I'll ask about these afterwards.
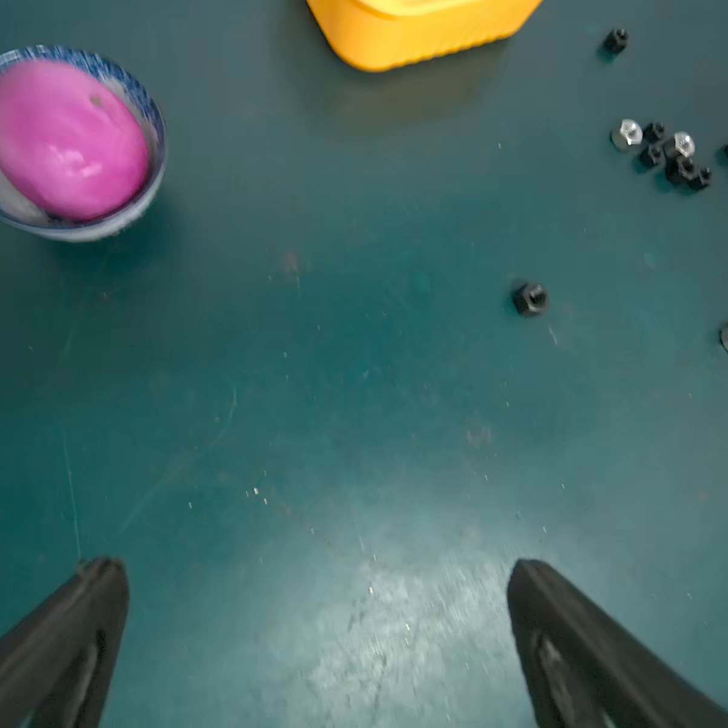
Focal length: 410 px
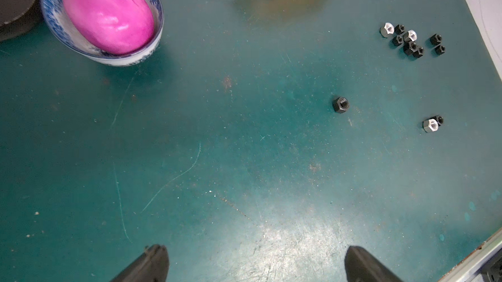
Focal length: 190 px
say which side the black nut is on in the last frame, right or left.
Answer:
Right.
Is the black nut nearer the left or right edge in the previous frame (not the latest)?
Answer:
Right.
